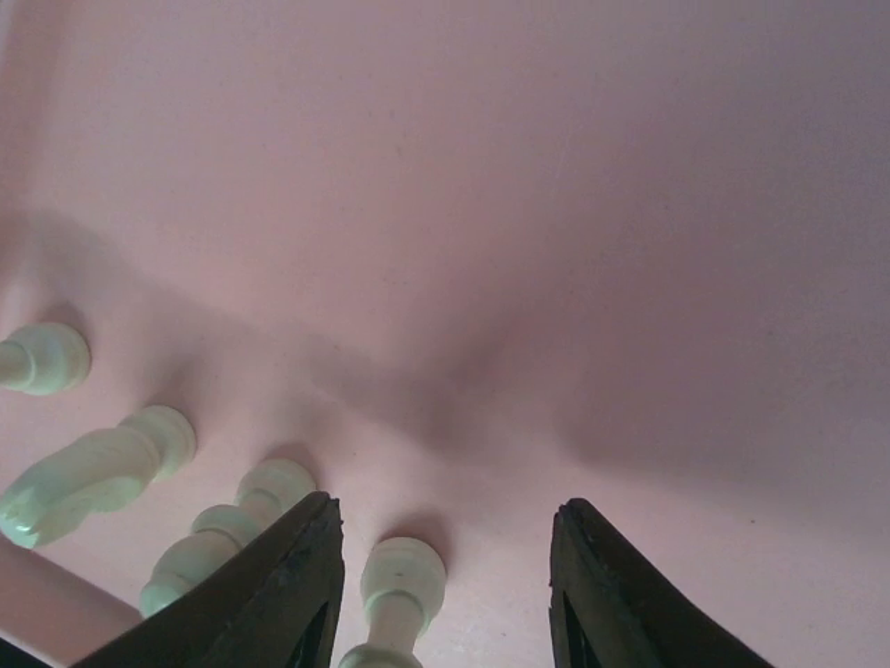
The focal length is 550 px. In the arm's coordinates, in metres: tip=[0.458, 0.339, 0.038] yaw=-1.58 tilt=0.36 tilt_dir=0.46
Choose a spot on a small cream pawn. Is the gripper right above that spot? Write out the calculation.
Small cream pawn: at (403, 578)
Where the gripper would land: (467, 482)
Error right in the image ≈ -0.011 m
Error up in the image ≈ -0.016 m
Image right, in the arm's axes = (cos(yaw), sin(yaw)) = (cos(-1.58), sin(-1.58)) = (-0.009, -1.000)
Image up, in the arm's axes = (-sin(yaw), cos(yaw)) = (1.000, -0.009)
Move = error right × image right + error up × image up = -0.011 × (-0.009, -1.000) + (-0.016) × (1.000, -0.009) = (-0.016, 0.011) m
Goal = tip + move = (0.458, 0.339) + (-0.016, 0.011) = (0.442, 0.350) m
Distance to move = √((-0.016)² + 0.011²) = 0.019 m
Lined up (within 0.02 m)? 0.019 < 0.02, so yes
